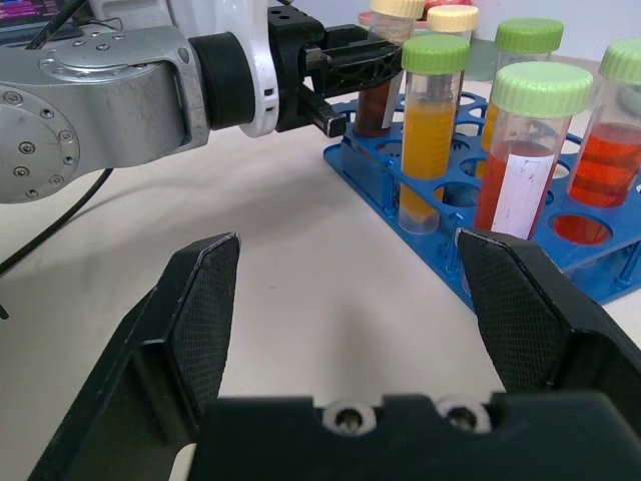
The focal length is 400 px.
[request] Does the surface at (503,185) lie farther from the camera than the surface at (500,46)?
Options: No | Yes
[reply] No
[request] What distance is the surface at (183,364) from the camera at?
Options: 6.5cm | 21.5cm | 11.8cm
[reply] 6.5cm
[request] Of the two, the surface at (399,148) and the surface at (228,82), which one is farther back?
Options: the surface at (228,82) | the surface at (399,148)
[reply] the surface at (399,148)
